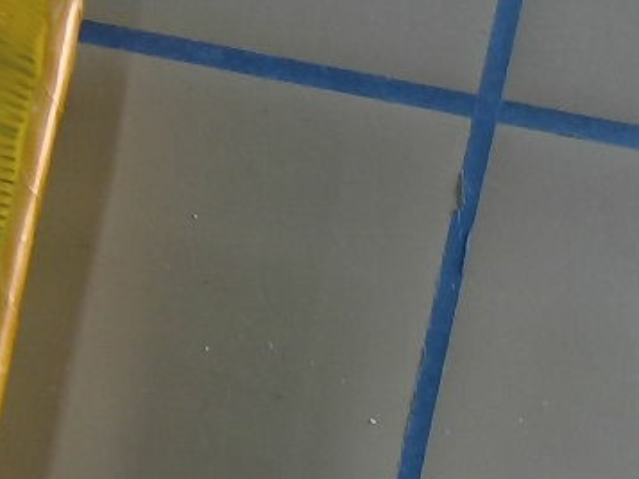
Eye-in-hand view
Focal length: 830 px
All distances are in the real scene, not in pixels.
Between the spot at <614, 127> and the spot at <462, 299>, the distance is 10 cm.
Between the spot at <120, 152> and the spot at <596, 411>, the distance is 23 cm.
Between the spot at <15, 86> and the spot at <303, 106>, the distance is 12 cm.
The distance from the camera to the spot at <333, 54> is 36 cm.
Seen from the camera, the spot at <15, 86> lies at a depth of 37 cm.
The distance between the lens and the spot at <303, 106> is 36 cm.
In this image, the depth of the spot at <614, 127> is roughly 34 cm.
